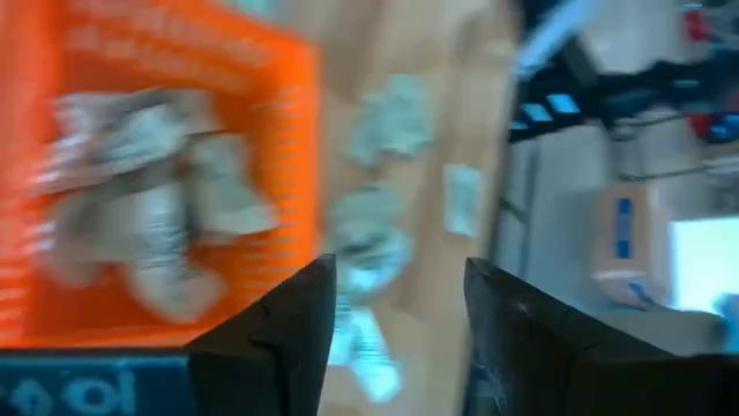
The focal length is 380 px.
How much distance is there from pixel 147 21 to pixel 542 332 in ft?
0.61

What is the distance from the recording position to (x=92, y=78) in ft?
0.56

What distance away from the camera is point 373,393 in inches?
9.74

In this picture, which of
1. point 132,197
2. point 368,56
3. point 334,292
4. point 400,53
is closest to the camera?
point 334,292

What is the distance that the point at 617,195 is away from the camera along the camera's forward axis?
2.51 m

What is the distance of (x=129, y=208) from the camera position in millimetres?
157

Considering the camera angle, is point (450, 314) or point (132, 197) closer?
point (132, 197)

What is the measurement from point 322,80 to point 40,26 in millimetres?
150

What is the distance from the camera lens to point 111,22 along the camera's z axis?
15.6 centimetres

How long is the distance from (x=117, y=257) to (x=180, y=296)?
0.03 metres

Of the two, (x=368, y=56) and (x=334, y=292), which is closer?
(x=334, y=292)

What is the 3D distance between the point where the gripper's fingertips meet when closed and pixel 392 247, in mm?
152

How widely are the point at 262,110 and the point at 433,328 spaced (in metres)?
0.21

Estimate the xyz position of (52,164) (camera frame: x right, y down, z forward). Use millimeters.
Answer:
(-128, -19, 148)

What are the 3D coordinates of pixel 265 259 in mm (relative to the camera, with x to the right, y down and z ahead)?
(-54, 24, 187)

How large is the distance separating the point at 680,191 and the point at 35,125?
2.91 metres

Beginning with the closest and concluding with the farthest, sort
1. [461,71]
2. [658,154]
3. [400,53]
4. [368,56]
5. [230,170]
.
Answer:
[230,170] < [368,56] < [400,53] < [461,71] < [658,154]

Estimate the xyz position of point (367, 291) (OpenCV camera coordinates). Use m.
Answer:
(-0.003, 0.055, 0.257)

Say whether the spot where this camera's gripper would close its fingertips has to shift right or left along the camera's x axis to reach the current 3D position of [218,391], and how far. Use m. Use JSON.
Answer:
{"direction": "left", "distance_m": 0.027}

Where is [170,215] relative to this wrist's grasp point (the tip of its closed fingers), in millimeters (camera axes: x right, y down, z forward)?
(-98, -17, 52)

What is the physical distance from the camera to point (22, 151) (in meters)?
0.14

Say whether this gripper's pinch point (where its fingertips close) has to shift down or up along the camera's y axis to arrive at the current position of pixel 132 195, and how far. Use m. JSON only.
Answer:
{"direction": "up", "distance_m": 0.026}

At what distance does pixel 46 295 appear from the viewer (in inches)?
5.87

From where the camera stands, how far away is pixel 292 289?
8.2 centimetres

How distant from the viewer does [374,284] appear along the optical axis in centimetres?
26.1

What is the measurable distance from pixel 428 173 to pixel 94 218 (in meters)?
0.24

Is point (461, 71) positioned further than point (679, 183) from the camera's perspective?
No
